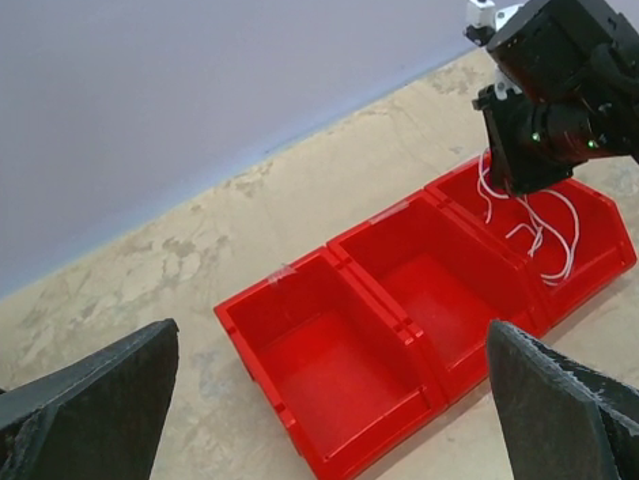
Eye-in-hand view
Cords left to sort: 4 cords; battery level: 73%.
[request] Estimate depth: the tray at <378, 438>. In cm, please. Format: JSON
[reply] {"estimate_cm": 41.1}
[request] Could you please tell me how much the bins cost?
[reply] Can't tell from the photo.
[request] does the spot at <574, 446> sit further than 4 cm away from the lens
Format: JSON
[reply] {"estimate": true}
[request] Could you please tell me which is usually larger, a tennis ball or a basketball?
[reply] A basketball is larger than a tennis ball.
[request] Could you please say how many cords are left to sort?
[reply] There are 4 cords left to sort.
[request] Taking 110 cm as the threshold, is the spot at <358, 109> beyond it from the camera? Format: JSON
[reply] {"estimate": false}
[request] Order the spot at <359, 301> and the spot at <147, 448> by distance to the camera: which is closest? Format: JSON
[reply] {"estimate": "spot at <147, 448>"}
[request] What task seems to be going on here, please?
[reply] Handling a cord at a bin.
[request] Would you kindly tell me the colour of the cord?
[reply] White.
